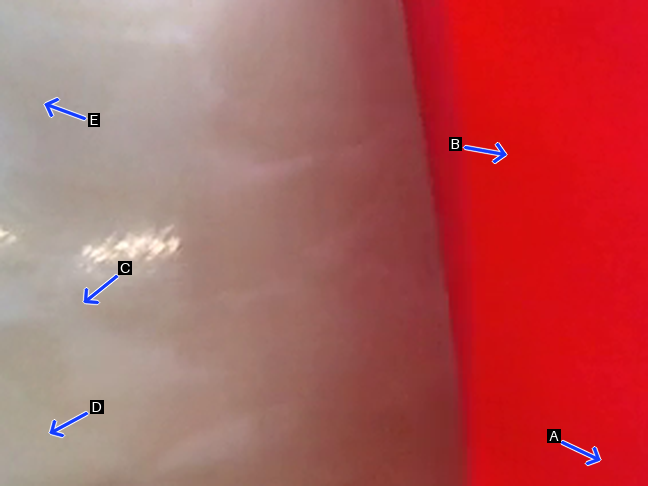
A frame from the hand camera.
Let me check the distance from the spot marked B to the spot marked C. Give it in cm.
5.0 centimeters
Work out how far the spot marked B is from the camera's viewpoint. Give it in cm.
10.6 centimeters
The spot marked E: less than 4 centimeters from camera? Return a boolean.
false
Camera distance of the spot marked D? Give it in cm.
9.5 centimeters
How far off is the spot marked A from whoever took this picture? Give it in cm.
10.9 centimeters
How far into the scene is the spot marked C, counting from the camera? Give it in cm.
9.6 centimeters
